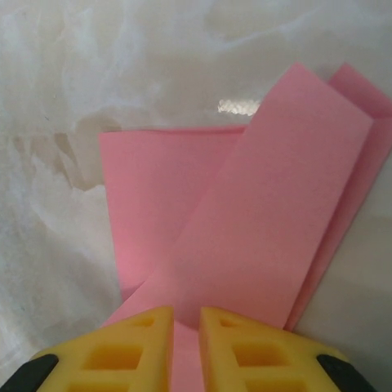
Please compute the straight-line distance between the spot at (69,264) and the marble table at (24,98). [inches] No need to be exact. 3 inches
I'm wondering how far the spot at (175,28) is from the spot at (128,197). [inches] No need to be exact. 2 inches
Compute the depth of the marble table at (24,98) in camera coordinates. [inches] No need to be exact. 5 inches
